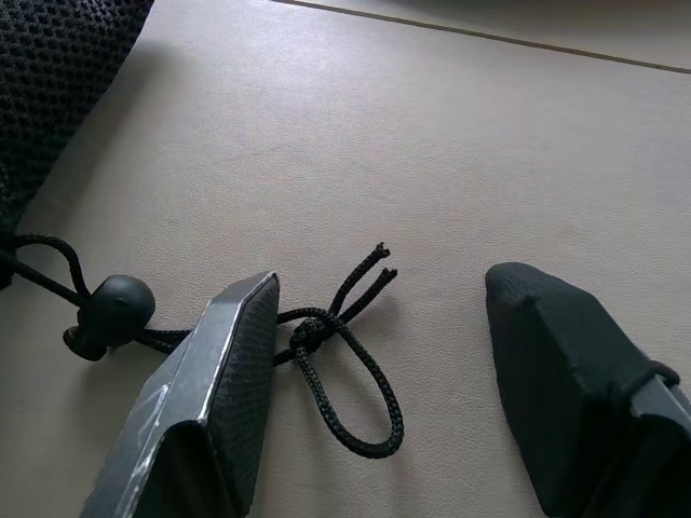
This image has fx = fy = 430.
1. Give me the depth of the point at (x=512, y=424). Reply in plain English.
Relative to the camera, the point at (x=512, y=424) sits at a depth of 75 millimeters.
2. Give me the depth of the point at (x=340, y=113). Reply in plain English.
Relative to the camera, the point at (x=340, y=113) sits at a depth of 147 millimeters.
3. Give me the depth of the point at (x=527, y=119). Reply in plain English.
Relative to the camera, the point at (x=527, y=119) sits at a depth of 146 millimeters.
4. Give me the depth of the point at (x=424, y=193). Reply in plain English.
Relative to the camera, the point at (x=424, y=193) sits at a depth of 127 millimeters.
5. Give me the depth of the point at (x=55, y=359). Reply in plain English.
Relative to the camera, the point at (x=55, y=359) sits at a depth of 101 millimeters.
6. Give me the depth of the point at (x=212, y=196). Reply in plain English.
Relative to the camera, the point at (x=212, y=196) sits at a depth of 129 millimeters.
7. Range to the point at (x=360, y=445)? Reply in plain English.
The point at (x=360, y=445) lies at roughly 82 millimeters from the camera.
